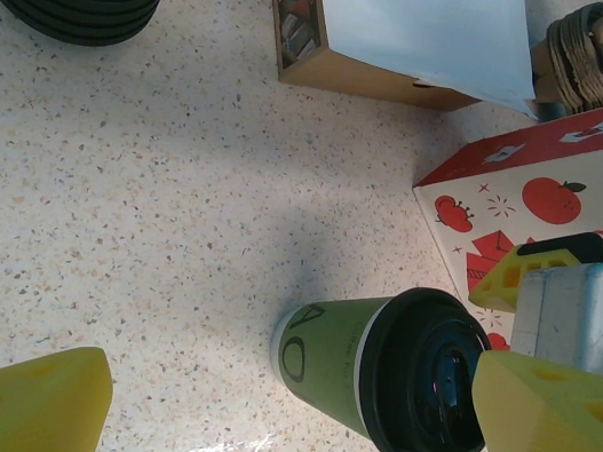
How far do I shift left or right to line up with the black lid at column 426, row 342?
right by 64 millimetres
how far ahead along the gripper direction is the red-patterned box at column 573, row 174
about 213 millimetres
Can you tell me the distance from the gripper's fingers to the green paper cup at column 385, row 365?
about 128 millimetres
Forward gap along the tool axis between gripper tips and the black lid at column 426, row 342?
about 91 millimetres
How far should the hand move laterally to line up with the red-patterned box?
right by 191 millimetres
